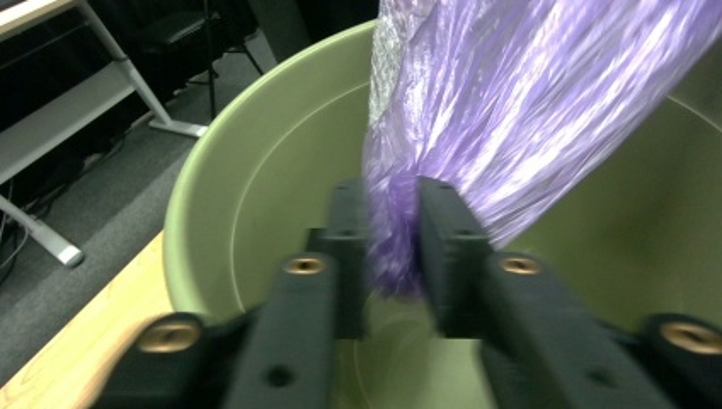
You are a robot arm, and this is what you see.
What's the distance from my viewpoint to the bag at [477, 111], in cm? 12.3 centimeters.
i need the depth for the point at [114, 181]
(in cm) 172.6 centimeters.
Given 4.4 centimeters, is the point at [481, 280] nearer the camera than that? No.
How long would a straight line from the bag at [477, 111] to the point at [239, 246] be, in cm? 11.2 centimeters.
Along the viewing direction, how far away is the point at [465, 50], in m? 0.135 meters.
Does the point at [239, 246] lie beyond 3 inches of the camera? Yes.
